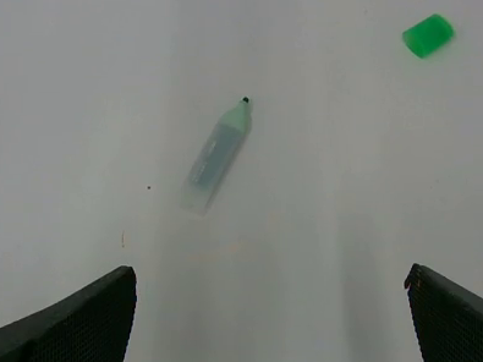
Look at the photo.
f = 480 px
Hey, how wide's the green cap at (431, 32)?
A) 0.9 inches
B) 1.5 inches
A

